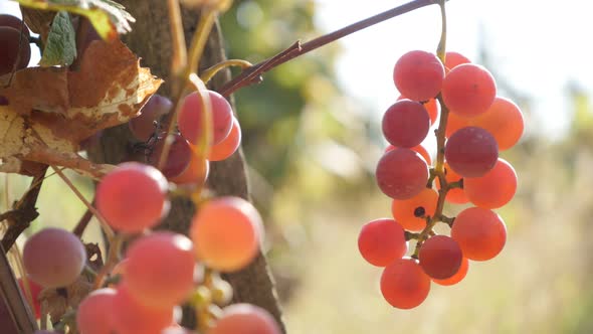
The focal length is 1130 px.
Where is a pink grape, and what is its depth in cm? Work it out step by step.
Pixel: (227, 233)
Edge pixels: (221, 270), (232, 197)
Size in pixels = sqrt((232 - 221)^2 + (270 - 197)^2) = 74 px
Physical size: about 1.6 cm
Depth = focal length * physical size / size in pixels = 1130 * 1.6 / 74 = 24.4 cm
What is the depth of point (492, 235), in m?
0.379
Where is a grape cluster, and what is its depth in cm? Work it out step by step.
Pixel: (442, 177)
Edge pixels: (414, 306), (462, 56)
Size in pixels = sqrt((462 - 414)^2 + (306 - 56)^2) = 255 px
Physical size: about 8.7 cm
Depth = focal length * physical size / size in pixels = 1130 * 8.7 / 255 = 38.6 cm
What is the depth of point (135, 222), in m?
0.261
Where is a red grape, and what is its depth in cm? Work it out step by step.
Pixel: (160, 269)
Edge pixels: (147, 305), (174, 233)
Size in pixels = sqrt((174 - 147)^2 + (305 - 233)^2) = 77 px
Physical size: about 1.7 cm
Depth = focal length * physical size / size in pixels = 1130 * 1.7 / 77 = 24.9 cm
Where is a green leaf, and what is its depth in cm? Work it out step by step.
Pixel: (60, 42)
Edge pixels: (54, 65), (66, 12)
Size in pixels = sqrt((66 - 54)^2 + (65 - 12)^2) = 54 px
Physical size: about 1.9 cm
Depth = focal length * physical size / size in pixels = 1130 * 1.9 / 54 = 39.8 cm
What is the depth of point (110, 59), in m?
0.370
